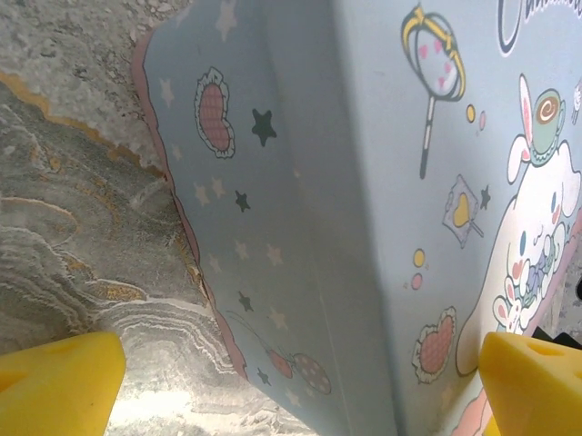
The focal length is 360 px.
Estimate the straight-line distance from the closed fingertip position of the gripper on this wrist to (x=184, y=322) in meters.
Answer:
0.044

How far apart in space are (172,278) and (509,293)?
0.101 meters

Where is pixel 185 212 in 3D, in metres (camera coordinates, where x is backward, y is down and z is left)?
(-0.103, -0.002, 0.032)

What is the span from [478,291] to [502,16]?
0.059 metres

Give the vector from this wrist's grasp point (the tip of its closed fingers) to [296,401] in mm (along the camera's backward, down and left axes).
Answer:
(-5, 16, 1)

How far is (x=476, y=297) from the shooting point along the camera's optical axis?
8.4cm

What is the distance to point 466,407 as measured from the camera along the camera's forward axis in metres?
0.092

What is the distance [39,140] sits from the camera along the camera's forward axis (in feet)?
0.276

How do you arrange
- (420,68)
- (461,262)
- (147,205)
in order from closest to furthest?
(420,68) < (461,262) < (147,205)

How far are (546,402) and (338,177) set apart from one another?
6.3 cm

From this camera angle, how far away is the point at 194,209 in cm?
9.7

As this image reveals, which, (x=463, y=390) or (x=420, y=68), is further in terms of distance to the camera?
(x=463, y=390)

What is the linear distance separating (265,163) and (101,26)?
64 millimetres

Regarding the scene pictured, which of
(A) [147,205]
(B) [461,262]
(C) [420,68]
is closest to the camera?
(C) [420,68]

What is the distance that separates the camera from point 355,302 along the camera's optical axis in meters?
0.061

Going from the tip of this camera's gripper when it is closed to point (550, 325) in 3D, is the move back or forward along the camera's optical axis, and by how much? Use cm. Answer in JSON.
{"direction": "forward", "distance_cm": 43.5}

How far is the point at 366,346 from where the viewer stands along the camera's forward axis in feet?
0.209

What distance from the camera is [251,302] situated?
0.093 metres

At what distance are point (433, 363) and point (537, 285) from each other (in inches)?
3.05

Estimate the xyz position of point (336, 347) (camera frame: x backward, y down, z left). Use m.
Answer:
(-0.071, 0.026, -0.008)

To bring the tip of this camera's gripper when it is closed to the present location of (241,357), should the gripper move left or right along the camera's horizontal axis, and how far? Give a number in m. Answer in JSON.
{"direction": "left", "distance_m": 0.019}

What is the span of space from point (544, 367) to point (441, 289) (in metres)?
0.026

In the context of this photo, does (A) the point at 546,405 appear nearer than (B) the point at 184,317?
Yes

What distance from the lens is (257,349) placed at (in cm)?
10.3

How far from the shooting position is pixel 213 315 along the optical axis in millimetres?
123

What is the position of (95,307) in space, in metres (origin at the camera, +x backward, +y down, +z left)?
(-0.097, 0.024, 0.055)
